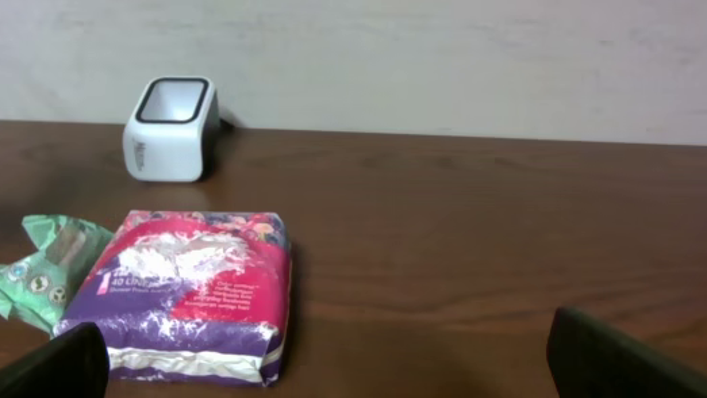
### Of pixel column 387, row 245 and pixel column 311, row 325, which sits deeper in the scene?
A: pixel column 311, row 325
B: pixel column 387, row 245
B

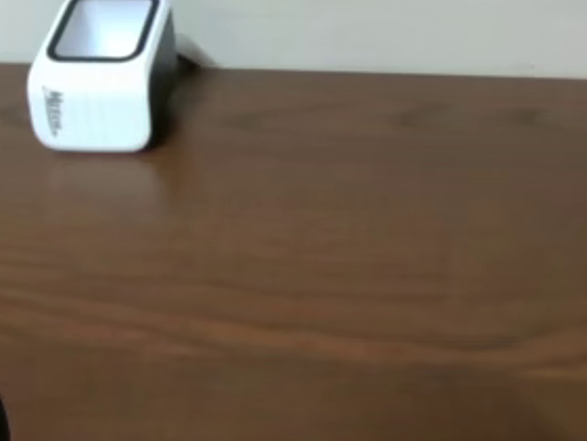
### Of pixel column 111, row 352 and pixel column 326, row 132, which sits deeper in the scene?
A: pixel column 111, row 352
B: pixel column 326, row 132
B

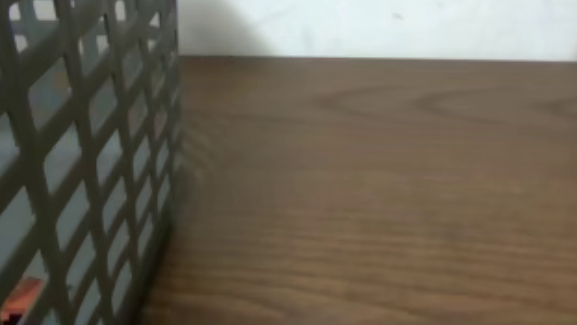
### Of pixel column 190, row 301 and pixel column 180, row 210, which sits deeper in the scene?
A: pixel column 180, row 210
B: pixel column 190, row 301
A

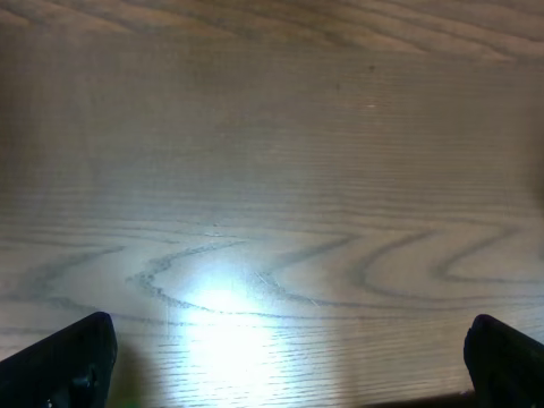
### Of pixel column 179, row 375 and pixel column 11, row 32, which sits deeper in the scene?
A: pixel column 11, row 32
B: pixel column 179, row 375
B

